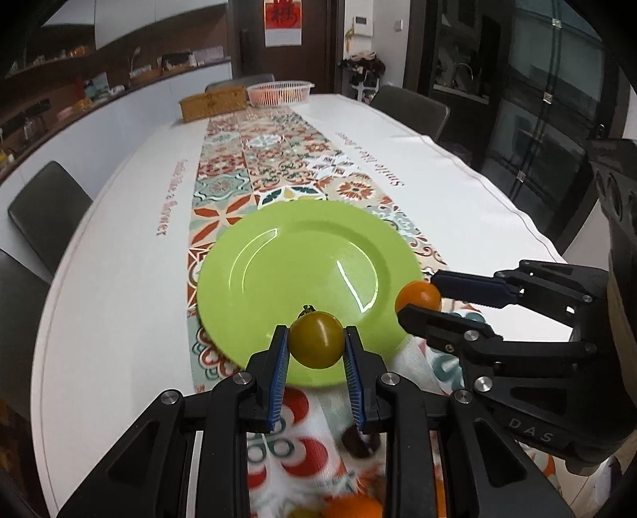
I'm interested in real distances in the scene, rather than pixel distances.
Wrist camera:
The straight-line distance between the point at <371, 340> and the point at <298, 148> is 424 mm.
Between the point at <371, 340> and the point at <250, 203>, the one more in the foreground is the point at <371, 340>.
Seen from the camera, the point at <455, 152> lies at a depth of 1800 mm.
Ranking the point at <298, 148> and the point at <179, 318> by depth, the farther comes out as the point at <298, 148>.
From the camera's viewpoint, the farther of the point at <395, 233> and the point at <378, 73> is the point at <378, 73>.
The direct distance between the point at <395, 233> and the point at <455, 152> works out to 2221 mm.
